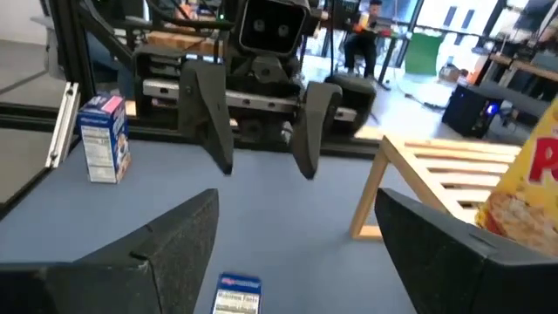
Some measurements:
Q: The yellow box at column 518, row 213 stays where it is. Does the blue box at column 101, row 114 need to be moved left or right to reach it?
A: right
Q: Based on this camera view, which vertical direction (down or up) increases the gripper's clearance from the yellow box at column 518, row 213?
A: up
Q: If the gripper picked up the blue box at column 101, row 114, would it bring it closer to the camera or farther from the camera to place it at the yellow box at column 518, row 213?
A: closer
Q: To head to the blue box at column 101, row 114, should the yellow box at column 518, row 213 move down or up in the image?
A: up
